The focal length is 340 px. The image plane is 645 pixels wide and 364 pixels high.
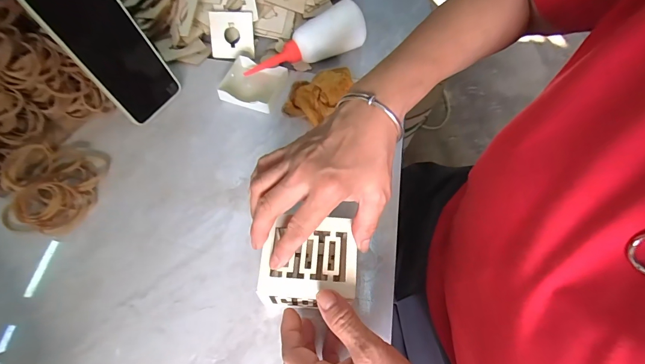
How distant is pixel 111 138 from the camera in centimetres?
43.2

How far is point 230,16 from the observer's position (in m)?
0.49

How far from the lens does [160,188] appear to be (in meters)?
0.40

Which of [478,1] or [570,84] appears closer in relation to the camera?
[570,84]

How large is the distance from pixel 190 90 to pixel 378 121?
325mm

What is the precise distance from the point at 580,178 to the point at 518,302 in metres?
0.08

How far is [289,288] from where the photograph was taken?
286 mm

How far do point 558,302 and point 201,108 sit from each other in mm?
433

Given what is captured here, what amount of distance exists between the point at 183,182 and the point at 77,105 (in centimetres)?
17.4

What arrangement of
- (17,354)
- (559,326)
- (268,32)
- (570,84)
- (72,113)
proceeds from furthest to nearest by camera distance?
(268,32)
(72,113)
(17,354)
(570,84)
(559,326)

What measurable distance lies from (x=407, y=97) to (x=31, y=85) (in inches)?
16.52

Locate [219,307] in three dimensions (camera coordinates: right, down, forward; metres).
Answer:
(-0.102, 0.124, 0.339)

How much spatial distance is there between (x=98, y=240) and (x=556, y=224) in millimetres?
411

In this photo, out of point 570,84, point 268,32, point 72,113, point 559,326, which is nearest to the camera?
point 559,326

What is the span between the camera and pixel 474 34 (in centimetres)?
27.7

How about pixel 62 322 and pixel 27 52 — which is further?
pixel 27 52

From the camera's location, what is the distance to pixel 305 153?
0.26m

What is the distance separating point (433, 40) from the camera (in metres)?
0.28

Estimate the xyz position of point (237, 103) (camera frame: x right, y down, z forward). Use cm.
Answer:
(-11.4, -10.5, 46.0)

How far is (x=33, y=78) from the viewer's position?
1.269ft

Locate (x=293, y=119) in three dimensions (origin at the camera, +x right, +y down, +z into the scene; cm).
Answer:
(-3.7, -7.9, 43.4)

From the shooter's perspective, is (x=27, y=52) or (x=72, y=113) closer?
(x=27, y=52)

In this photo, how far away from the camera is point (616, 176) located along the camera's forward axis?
174mm
